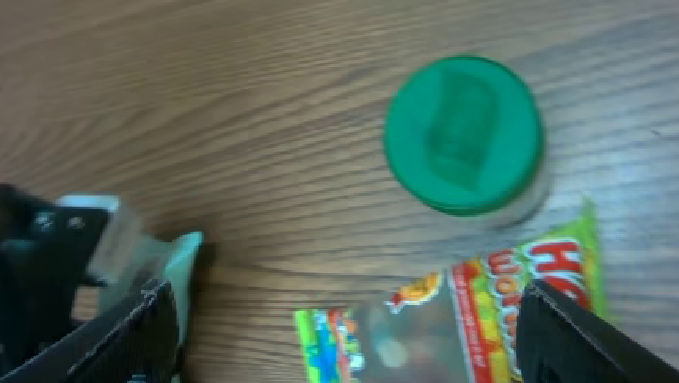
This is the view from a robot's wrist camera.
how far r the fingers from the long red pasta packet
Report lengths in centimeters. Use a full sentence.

The Euclidean distance from the gripper fingertips to the long red pasta packet is 16.0 centimeters.

